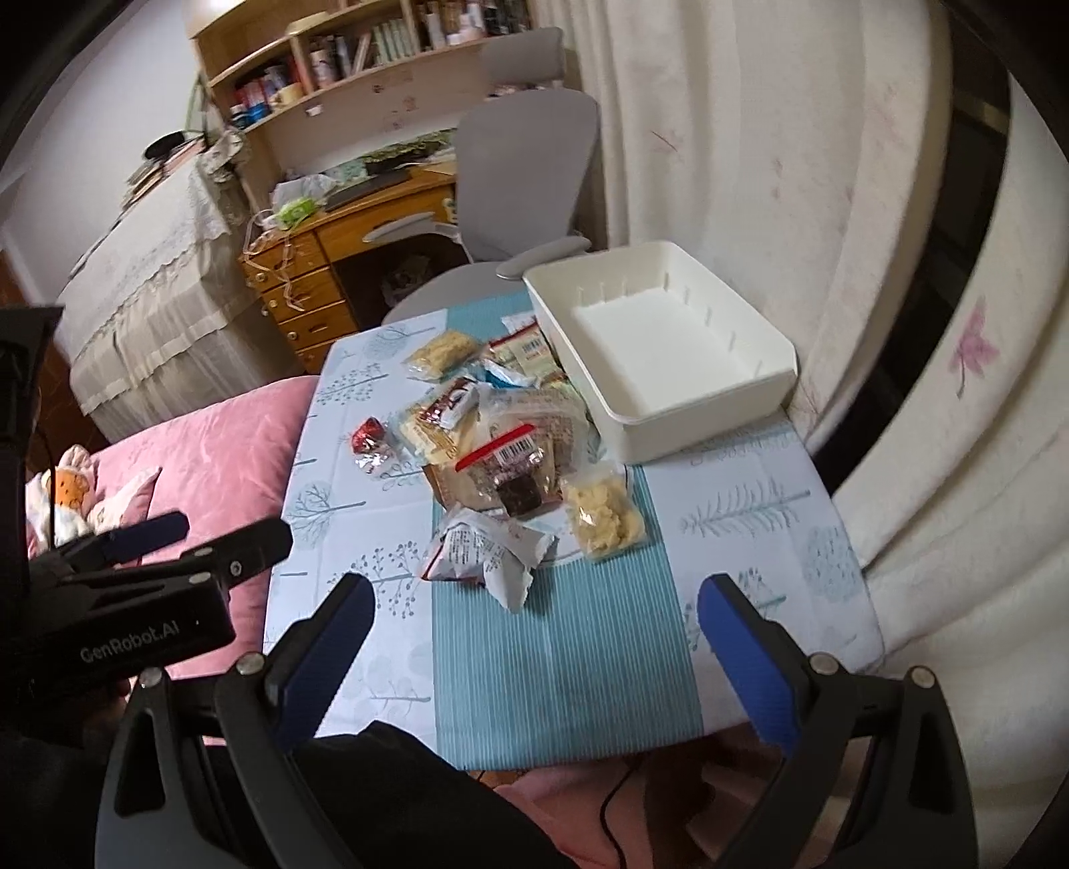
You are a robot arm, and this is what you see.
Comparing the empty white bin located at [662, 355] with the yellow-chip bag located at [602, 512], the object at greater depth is the empty white bin.
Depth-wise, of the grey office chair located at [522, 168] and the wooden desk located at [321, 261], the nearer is the grey office chair.
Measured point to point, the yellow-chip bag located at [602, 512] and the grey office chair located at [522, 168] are 880 millimeters apart.
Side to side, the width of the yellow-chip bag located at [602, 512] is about 66 millimeters.
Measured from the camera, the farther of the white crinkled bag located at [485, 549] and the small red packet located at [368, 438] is the small red packet.
